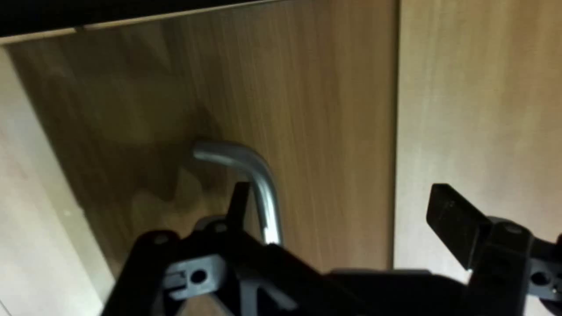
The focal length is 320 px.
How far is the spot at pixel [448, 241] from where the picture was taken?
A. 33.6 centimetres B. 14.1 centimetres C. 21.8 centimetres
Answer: B. 14.1 centimetres
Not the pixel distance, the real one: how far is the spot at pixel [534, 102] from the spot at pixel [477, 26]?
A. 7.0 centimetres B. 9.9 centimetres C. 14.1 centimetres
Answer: C. 14.1 centimetres
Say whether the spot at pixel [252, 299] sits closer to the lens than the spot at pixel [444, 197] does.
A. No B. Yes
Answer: B. Yes
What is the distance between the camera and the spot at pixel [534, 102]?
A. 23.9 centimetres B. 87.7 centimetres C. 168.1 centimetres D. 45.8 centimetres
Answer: D. 45.8 centimetres
